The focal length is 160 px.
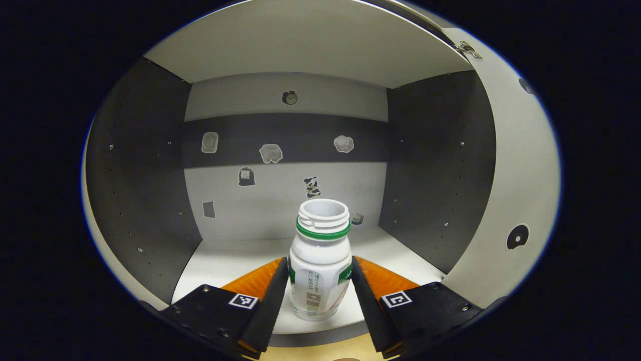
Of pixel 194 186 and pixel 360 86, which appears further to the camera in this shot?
pixel 360 86

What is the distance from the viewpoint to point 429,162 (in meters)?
0.26

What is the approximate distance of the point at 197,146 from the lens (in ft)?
0.84

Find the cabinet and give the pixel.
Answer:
[150,165]

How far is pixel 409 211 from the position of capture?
0.31 meters

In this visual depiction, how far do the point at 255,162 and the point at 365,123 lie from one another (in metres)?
0.27

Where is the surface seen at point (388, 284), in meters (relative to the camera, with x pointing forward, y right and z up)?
(0.083, 0.048, -0.080)

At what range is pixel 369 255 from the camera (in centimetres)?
30.4

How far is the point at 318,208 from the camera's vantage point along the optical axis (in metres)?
0.12

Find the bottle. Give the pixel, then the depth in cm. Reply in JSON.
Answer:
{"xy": [319, 260], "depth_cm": 9.4}

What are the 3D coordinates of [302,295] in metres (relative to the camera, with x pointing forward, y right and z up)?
(0.107, -0.015, -0.111)

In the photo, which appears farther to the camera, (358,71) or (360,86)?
(360,86)

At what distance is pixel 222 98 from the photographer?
9.71 inches

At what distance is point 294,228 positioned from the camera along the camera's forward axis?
14.20 inches

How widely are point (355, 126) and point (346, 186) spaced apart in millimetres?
160

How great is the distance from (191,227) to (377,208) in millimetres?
472

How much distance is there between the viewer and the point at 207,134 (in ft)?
0.84

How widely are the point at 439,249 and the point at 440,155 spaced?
7.91 inches
